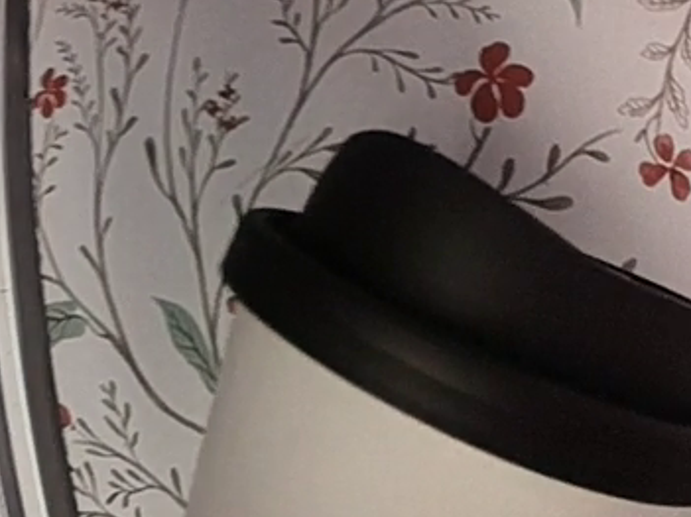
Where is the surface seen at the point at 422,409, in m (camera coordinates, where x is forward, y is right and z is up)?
(0.068, 0.008, -0.016)

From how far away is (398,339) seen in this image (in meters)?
0.07

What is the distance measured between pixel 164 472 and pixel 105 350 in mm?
37

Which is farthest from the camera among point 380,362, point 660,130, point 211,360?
point 211,360

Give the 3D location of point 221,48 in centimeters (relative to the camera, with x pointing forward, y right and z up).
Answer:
(17.4, -3.3, 5.7)

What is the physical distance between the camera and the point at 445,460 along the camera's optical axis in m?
0.07

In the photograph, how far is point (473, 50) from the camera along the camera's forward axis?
0.516ft

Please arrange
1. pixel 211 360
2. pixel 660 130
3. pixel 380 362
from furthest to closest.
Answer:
pixel 211 360, pixel 660 130, pixel 380 362

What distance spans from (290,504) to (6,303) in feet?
0.47

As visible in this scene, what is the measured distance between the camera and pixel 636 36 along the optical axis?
0.15m

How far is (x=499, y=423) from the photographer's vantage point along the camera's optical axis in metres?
0.07

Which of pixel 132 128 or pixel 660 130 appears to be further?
pixel 132 128

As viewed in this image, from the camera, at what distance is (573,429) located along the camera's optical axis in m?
0.06

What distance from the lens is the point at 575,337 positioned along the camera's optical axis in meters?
0.07

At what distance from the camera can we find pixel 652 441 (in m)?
0.07

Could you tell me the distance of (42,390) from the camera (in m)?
0.18

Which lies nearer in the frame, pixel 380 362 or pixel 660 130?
pixel 380 362

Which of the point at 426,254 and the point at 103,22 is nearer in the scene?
the point at 426,254

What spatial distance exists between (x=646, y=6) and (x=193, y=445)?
6.28 inches

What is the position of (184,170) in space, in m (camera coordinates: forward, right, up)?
(0.173, -0.042, 0.024)

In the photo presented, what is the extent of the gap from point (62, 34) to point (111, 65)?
0.03 metres

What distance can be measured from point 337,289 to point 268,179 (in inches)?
3.83

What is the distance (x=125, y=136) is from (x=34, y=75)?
0.04m
